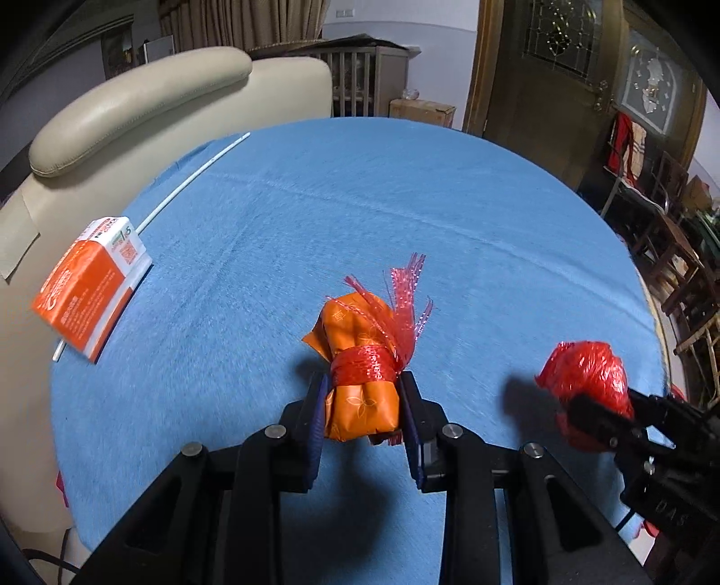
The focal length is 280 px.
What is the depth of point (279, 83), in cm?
54.3
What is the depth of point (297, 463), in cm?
6.8
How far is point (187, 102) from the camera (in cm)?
37.0
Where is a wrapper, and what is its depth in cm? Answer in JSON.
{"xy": [366, 338], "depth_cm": 11.3}
